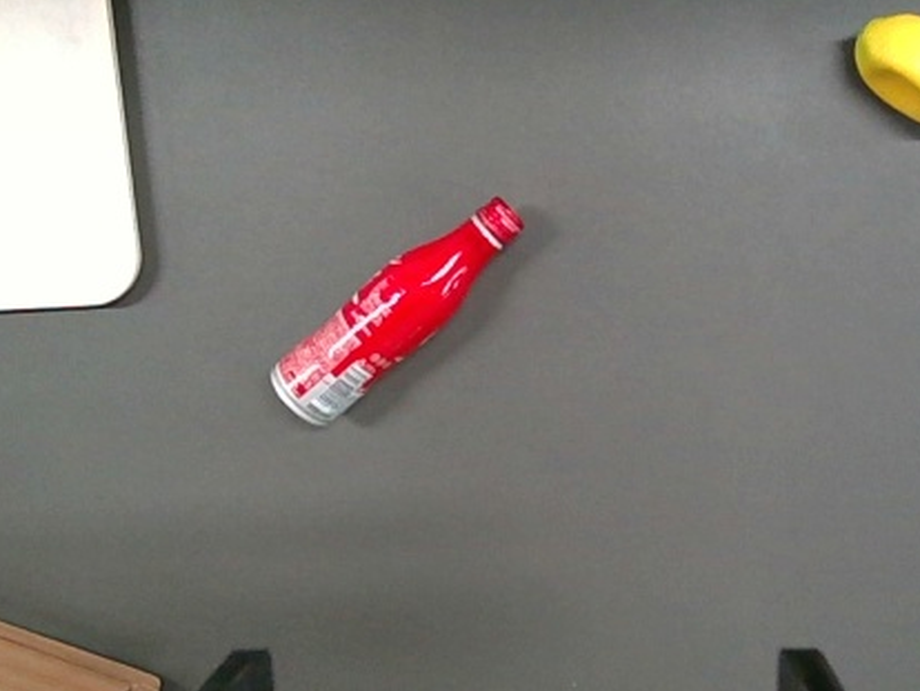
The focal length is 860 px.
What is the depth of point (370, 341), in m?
0.53
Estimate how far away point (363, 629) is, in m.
0.61
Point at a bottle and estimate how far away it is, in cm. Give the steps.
Location: (418, 292)
Edge pixels: (289, 407), (511, 209)
Span in the image = √((511 - 289)² + (407 - 209)²) = 297 px
Actual span ≈ 18.6 cm
Distance from the camera = focal length × actual span / span in the image = 860 × 18.6 / 297 = 53.9 cm
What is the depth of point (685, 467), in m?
0.59
